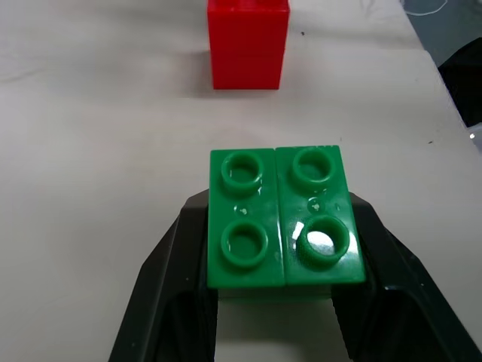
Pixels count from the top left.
required jaw opening for the green cube at (x=245, y=254):
0.016 metres.
the green cube at (x=245, y=254) len:
0.033 metres.
the green cube at (x=245, y=254) depth value:
0.066 metres.
